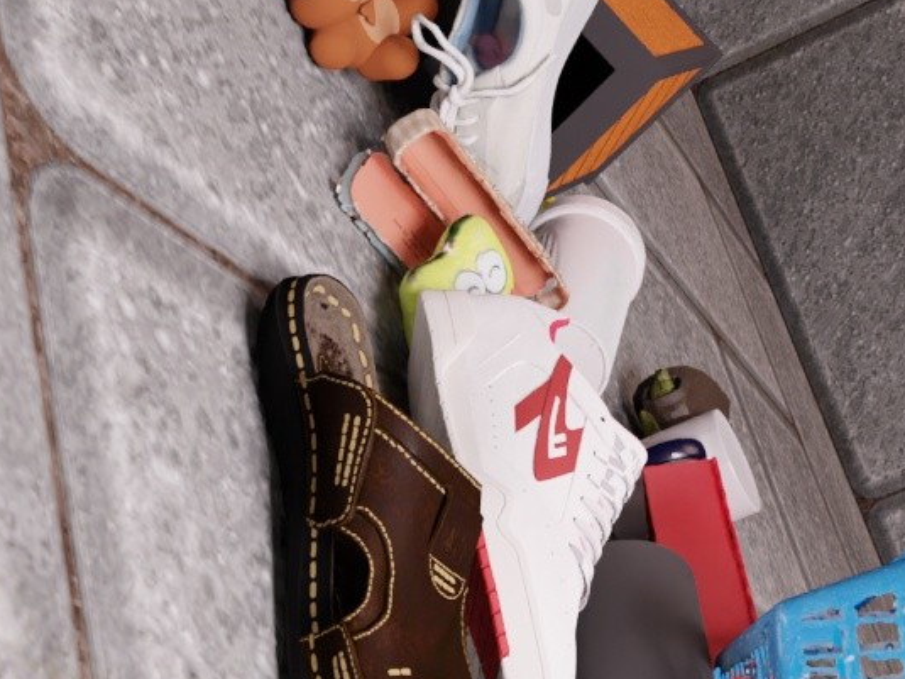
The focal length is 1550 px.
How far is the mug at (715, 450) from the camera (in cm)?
110.2
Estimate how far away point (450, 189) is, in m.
0.876
